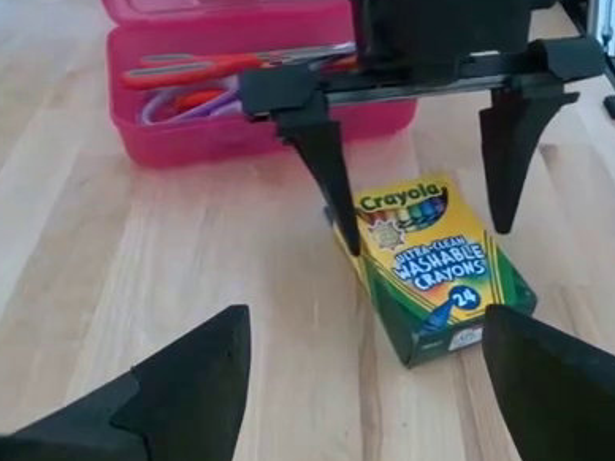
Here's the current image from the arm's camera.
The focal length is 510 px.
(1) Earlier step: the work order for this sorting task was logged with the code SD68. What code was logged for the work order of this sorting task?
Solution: The work order code was SD68.
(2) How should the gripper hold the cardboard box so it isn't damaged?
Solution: Gently, by its opposite sides, without crushing it
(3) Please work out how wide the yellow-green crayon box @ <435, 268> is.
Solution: Just about 7.4 centimeters.
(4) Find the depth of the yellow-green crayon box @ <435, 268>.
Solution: It's about 26.9 centimeters away.
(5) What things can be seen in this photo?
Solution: Crayon box, pink container with orange-handled tools, black gripper, wooden surface
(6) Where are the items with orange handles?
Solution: They are inside the open pink container.
